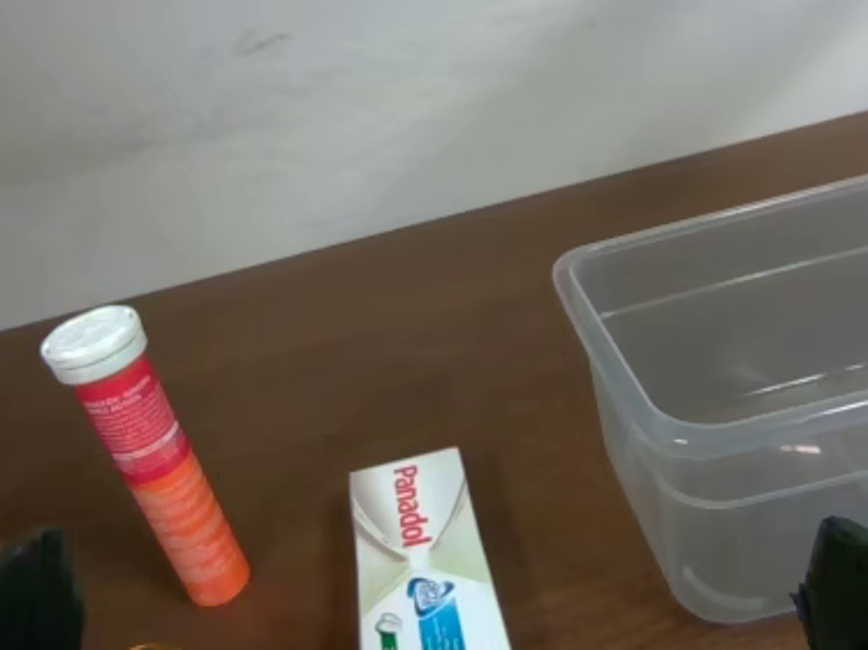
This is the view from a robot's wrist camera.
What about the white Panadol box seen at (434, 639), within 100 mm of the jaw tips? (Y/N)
N.
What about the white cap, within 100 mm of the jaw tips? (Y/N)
N.
